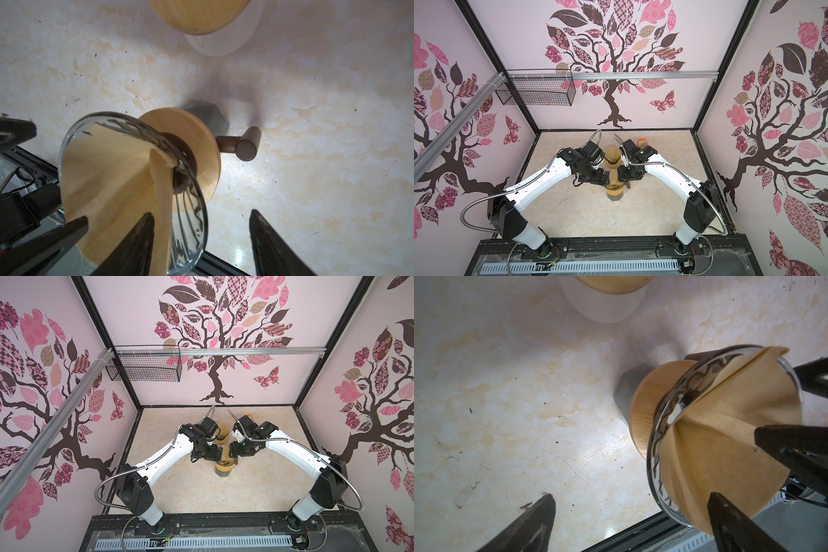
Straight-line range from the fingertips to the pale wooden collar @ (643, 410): 7.1 cm.
